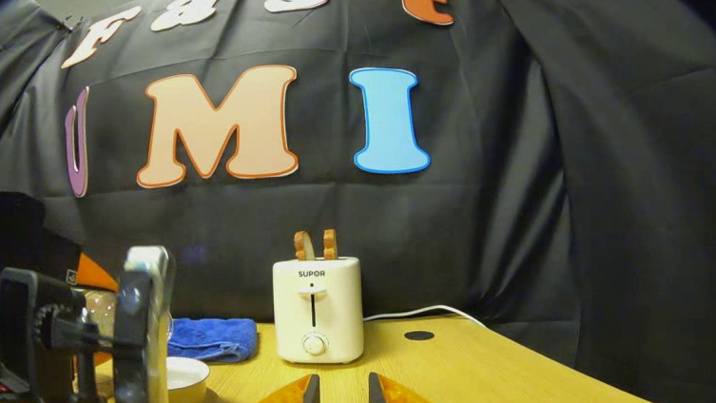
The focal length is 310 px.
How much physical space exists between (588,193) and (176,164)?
93.9cm

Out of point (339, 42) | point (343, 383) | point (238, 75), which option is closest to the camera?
point (343, 383)

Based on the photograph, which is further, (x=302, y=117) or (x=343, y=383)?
(x=302, y=117)

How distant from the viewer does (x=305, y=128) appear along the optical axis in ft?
2.221

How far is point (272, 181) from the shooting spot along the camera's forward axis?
653 mm

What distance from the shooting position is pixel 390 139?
2.273 ft

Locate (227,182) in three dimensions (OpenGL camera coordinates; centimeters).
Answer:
(-28.9, 5.7, -63.7)

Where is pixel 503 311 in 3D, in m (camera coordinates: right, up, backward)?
(0.370, -0.297, -0.653)

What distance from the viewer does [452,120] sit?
71.2 centimetres

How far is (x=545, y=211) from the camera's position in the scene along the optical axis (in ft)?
2.074

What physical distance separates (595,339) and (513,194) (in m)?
0.445

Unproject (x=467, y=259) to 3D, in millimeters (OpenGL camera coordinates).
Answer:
(253, -146, -656)

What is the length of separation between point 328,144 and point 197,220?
35.6 cm

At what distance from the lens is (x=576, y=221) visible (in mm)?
582

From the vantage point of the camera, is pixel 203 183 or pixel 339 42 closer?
pixel 203 183

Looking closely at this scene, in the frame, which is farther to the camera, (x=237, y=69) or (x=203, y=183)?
(x=237, y=69)

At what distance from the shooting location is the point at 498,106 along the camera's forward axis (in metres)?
0.708

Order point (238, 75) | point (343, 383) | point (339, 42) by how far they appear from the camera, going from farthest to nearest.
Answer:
point (339, 42)
point (238, 75)
point (343, 383)

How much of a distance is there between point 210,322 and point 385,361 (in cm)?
35.5

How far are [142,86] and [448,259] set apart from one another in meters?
0.944

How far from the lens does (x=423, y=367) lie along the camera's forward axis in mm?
364

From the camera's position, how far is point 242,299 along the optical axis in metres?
0.630

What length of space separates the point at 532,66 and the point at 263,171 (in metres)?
0.844
